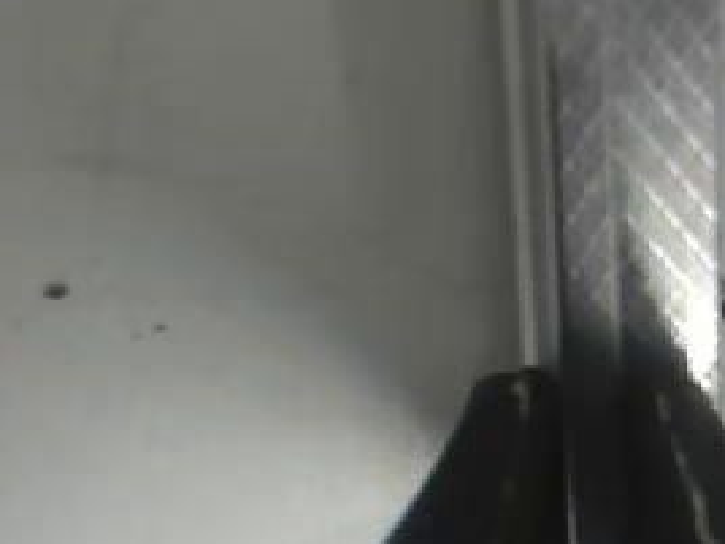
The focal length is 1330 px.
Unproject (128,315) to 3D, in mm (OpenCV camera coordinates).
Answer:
(-19, 3, 114)

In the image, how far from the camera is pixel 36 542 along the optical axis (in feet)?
0.400

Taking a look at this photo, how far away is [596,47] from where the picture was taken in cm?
10.2

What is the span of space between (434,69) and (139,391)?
0.121 ft

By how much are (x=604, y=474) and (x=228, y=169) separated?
0.041 meters

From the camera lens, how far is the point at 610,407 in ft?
0.369

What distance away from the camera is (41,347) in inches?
4.50

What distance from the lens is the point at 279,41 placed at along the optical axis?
4.12 inches

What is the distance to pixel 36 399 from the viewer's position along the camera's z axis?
0.116m

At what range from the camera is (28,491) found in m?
0.120

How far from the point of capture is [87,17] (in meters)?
0.103

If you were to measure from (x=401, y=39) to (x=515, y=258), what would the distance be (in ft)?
0.074

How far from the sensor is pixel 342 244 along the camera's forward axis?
0.372 feet

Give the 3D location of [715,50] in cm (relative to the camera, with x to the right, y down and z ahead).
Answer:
(2.8, -1.8, 10.4)

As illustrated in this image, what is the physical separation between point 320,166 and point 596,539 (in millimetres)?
41

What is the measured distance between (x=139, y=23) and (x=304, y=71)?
0.51 inches

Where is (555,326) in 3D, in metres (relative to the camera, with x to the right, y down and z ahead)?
(0.016, 0.005, 0.111)
